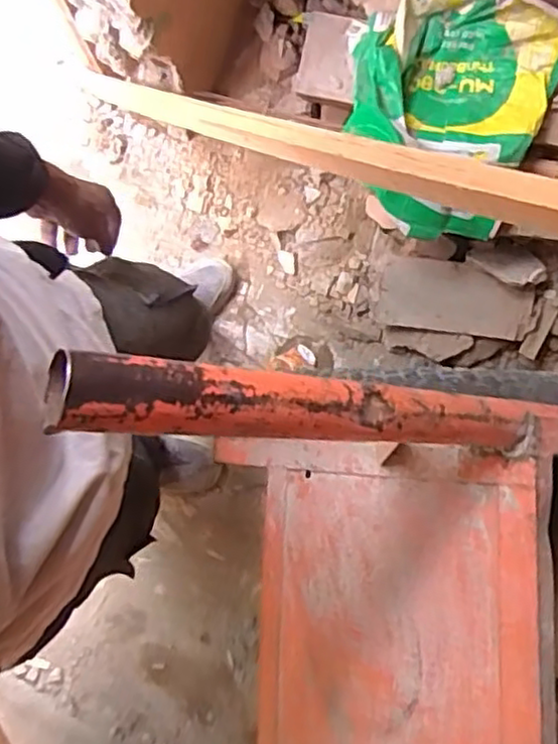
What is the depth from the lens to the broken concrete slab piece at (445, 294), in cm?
140.1
